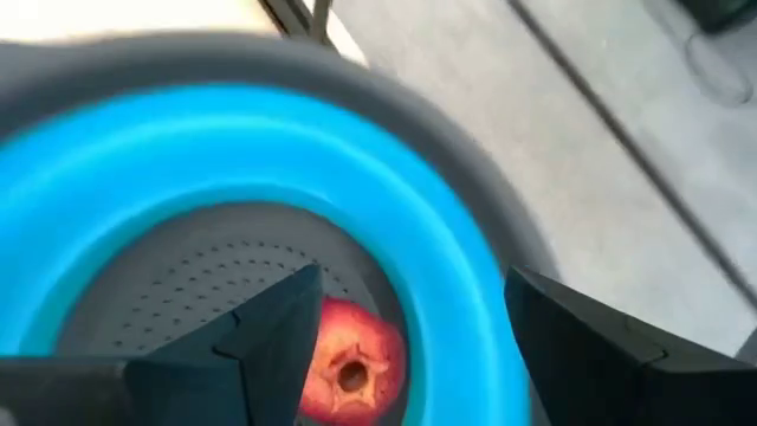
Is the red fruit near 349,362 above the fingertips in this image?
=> No
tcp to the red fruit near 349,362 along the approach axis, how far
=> 3.1 cm
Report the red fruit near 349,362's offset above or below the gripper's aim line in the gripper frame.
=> 5.7 cm down
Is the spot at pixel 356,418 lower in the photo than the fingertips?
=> Yes
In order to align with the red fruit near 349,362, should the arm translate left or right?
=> Left
